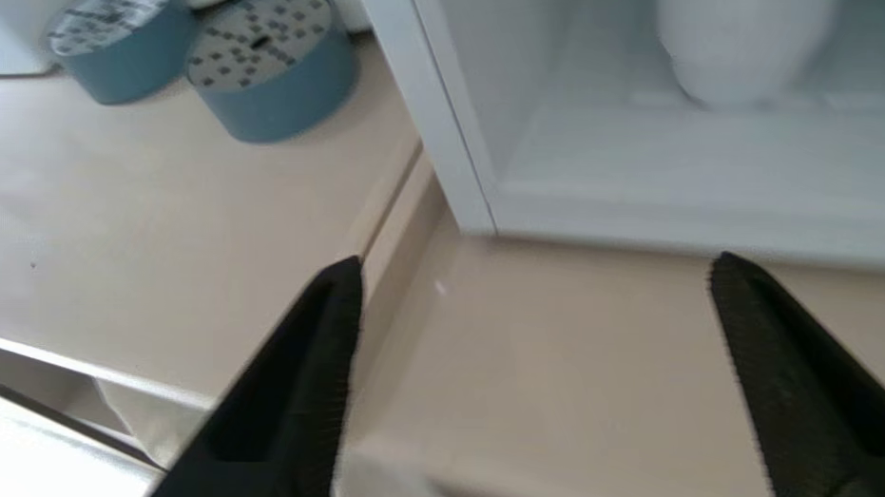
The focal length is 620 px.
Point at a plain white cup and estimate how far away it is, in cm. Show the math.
Position in the image: (746, 12)
Edge pixels: (660, 34), (829, 34)
Apparent size = 829 - 660 = 169 px
True size ≈ 7.2 cm
Distance = focal length × true size / apparent size = 620 × 7.2 / 169 = 26.4 cm
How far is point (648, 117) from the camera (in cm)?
31.2
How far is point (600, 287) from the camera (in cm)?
32.6
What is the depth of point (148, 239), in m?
0.448
